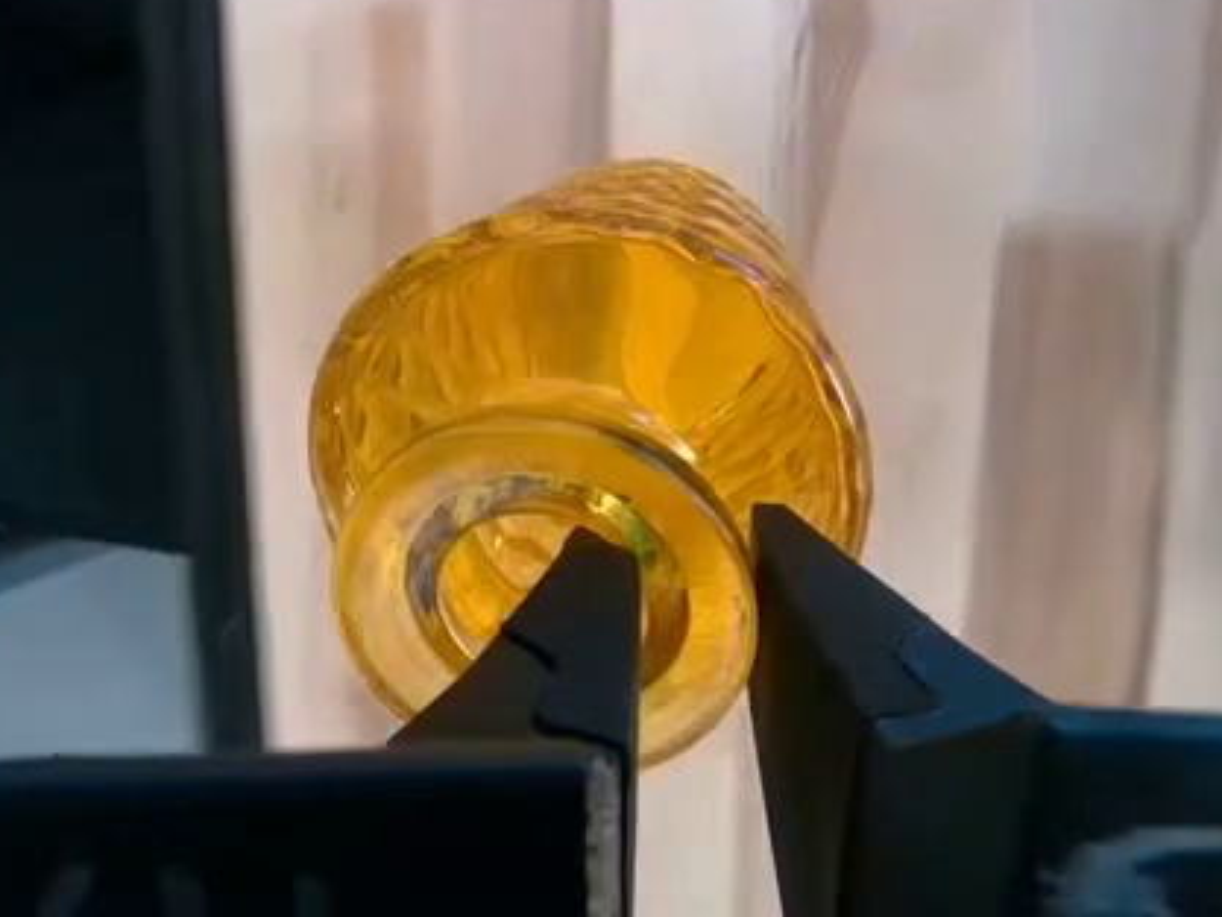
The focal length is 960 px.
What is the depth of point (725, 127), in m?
0.217
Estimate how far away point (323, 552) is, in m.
0.255
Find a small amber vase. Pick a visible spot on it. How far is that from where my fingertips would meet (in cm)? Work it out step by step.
Where the fingertips would meet: at (684, 555), depth ≈ 10.9 cm
Small amber vase: at (584, 376), depth ≈ 11.2 cm
Forward = object depth - fingertip depth = 11.2 - 10.9 = 0.3 cm
Right of the fingertips ≈ -1.1 cm
Down from the fingertips ≈ -2.0 cm
Straight-line distance = √(forward² + right² + down²) = √(0.3² + (-1.1)² + (-2.0)²) = 2.3 cm
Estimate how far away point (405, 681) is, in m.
0.106
